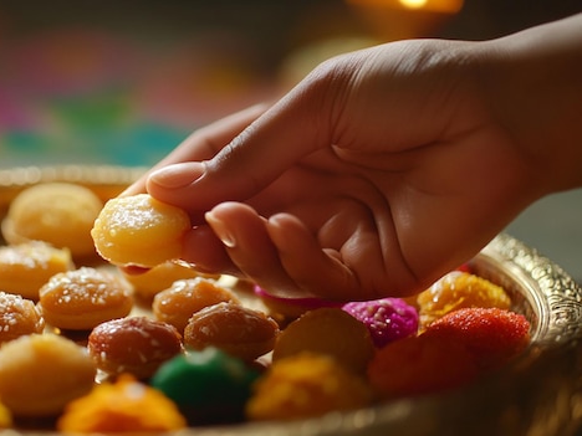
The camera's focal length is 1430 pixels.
**Question:** Depth-wise, which is further back, the sugar-coated sweet at column 307, row 389 or the surface at column 432, row 108?
**Answer:** The surface at column 432, row 108.

**Question:** How far back from the lens is the green sweet at column 207, row 385, in cm? A rough figure will do. Spell it out.
**Answer:** Forty-eight centimetres.

**Question:** For this image, determine the depth of the brown sweet at column 37, row 374. (Unit: cm) A rough figure will do. Spell it out.
**Answer:** Forty-nine centimetres.

**Question:** distance the orange sweet at column 485, row 333 and the green sweet at column 207, row 385
(Unit: cm) A rough figure will do. Spell it out.
**Answer:** Twelve centimetres.

**Question:** What depth would a depth sensor at the camera report for the surface at column 35, row 344, in cm? A rough figure will do. Spell it out.
**Answer:** Fifty centimetres.

**Question:** Give me the range from the camera to the orange sweet at column 485, row 333. (Unit: cm) A rough figure will do. Spell it out.
**Answer:** Fifty-three centimetres.

